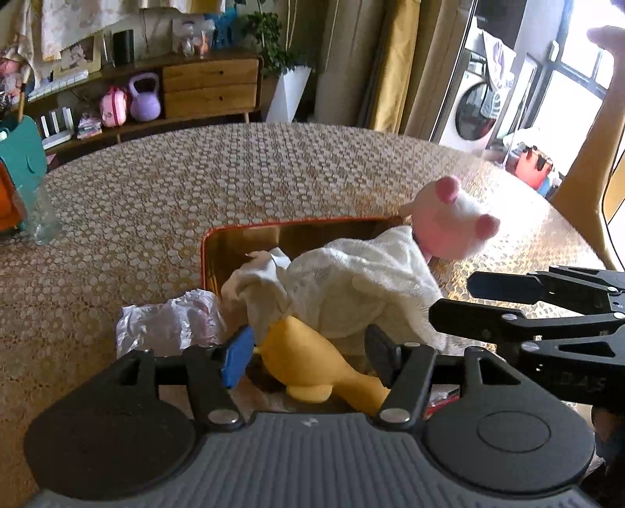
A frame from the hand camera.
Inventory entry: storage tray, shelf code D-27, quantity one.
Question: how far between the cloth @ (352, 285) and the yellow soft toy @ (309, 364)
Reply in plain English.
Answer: I get 2.3 inches.

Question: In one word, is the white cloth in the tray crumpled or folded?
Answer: Crumpled

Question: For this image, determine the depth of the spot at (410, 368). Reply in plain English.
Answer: It's 3.2 inches away.

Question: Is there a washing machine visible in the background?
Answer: Yes, a washing machine is visible in the background.

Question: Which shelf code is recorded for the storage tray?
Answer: The recorded shelf code is D-27.

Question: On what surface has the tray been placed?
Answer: A table with a patterned covering

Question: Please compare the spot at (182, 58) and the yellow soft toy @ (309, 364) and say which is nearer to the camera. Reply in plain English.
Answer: The yellow soft toy @ (309, 364) is nearer.

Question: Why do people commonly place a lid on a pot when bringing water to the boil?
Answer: A lid retains heat, so the water boils sooner.

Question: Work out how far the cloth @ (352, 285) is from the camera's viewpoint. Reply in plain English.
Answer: It's roughly 7.6 inches from the lens.

